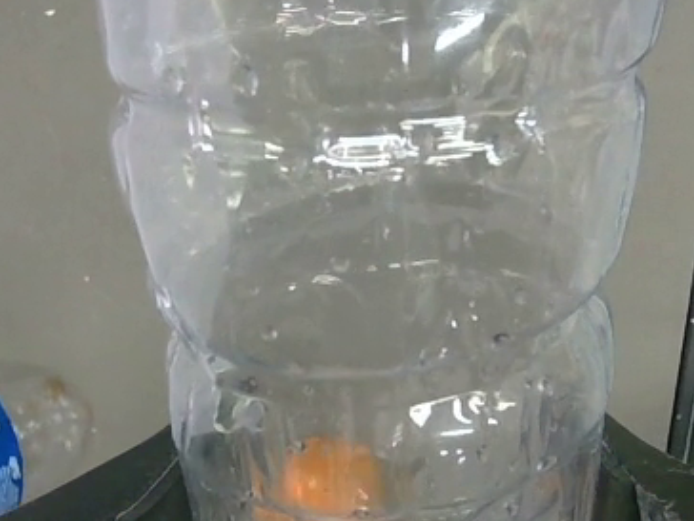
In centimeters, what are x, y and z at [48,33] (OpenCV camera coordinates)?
(-18.8, -14.3, 49.1)

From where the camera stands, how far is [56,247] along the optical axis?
50.9cm

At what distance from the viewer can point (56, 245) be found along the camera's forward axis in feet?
1.670

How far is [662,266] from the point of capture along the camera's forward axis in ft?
1.320

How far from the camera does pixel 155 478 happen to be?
0.096 metres

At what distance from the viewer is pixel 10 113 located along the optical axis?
506mm

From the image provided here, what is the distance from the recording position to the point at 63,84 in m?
0.492

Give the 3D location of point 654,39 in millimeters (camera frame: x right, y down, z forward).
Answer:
(165, -118, 395)

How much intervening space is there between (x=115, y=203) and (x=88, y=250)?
3.8cm

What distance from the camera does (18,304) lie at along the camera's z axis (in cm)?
52.3

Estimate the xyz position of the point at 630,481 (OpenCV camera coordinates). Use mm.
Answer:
(35, 27, 88)

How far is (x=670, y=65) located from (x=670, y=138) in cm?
3.8

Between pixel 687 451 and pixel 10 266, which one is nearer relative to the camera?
pixel 687 451

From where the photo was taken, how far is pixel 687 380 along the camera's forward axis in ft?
1.324

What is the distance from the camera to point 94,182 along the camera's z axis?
0.495 meters

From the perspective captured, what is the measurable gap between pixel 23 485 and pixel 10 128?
0.755ft

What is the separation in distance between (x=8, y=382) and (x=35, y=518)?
0.456 meters

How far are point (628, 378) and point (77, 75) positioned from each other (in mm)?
386

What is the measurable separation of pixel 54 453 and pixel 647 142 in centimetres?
41.5
